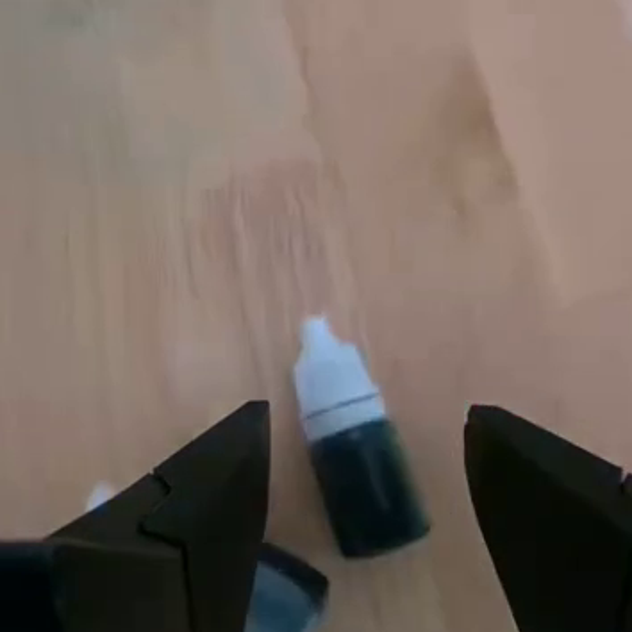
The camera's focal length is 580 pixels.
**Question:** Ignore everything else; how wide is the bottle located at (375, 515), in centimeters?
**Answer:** About 1.6 centimeters.

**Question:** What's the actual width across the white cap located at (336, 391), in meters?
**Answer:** Probably around 0.015 meters.

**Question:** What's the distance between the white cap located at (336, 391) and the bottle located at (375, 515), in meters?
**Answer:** Straight line: 0.025 meters.

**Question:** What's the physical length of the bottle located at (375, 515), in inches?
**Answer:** 2.0 inches end to end.

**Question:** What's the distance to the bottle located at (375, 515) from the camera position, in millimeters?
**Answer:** It's roughly 110 millimeters from the lens.

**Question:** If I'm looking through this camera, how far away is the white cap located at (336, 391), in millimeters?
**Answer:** Estimated at 116 millimeters.

